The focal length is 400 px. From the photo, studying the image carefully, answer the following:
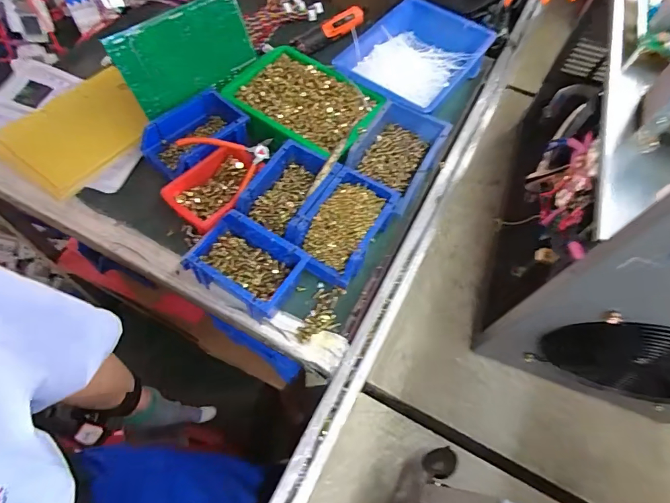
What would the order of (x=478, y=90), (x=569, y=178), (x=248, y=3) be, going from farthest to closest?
(x=248, y=3) > (x=478, y=90) > (x=569, y=178)

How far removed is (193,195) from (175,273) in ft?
0.427

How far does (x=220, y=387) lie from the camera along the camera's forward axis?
4.321 ft

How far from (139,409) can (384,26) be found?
820 mm

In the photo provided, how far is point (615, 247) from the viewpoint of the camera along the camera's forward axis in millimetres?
317

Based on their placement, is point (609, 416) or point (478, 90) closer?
point (609, 416)

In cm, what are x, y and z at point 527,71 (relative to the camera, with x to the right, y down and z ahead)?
(40.8, -38.2, 84.9)

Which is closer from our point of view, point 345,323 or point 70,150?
point 345,323

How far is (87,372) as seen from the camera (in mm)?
357

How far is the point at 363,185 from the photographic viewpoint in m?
0.623

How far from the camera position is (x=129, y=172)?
67.0 cm

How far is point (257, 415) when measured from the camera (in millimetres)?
1264

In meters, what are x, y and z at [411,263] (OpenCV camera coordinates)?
(0.127, 0.019, 0.659)

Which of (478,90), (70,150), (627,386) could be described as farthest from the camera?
(478,90)

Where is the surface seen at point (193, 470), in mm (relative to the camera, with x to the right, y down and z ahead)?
(-175, 272, 497)

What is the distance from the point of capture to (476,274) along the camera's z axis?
66.0cm

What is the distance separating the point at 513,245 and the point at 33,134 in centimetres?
86.8

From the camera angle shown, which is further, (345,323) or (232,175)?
(232,175)

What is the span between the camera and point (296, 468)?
510 millimetres

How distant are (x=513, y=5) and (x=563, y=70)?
2.101ft

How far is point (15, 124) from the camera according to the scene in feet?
2.351

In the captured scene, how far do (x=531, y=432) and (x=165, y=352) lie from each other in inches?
45.55

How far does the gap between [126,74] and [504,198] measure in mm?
666
